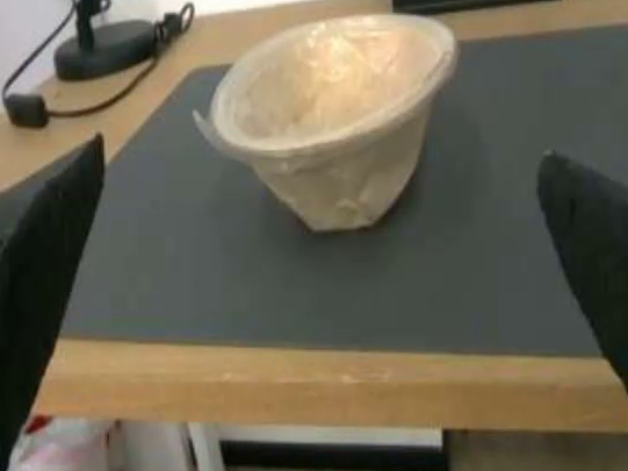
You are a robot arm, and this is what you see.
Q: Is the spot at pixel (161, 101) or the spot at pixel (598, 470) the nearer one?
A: the spot at pixel (161, 101)
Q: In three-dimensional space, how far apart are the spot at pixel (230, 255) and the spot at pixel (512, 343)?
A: 0.174m
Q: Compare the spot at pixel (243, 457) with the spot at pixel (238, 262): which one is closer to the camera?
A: the spot at pixel (238, 262)
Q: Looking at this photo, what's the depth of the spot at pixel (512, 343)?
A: 0.276m
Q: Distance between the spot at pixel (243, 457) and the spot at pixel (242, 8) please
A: 0.753m
